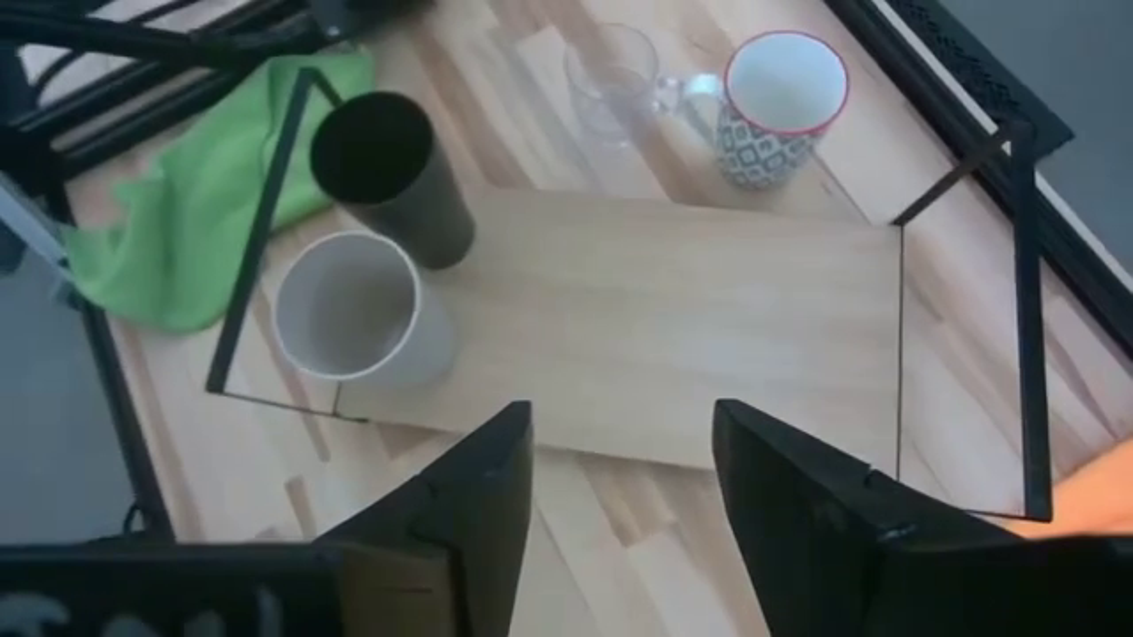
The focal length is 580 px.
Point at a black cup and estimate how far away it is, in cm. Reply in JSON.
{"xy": [379, 161], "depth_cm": 38.4}
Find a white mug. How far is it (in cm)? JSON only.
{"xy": [363, 326], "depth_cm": 39.1}
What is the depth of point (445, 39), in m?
0.56
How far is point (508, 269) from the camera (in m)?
0.45
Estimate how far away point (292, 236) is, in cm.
52.5
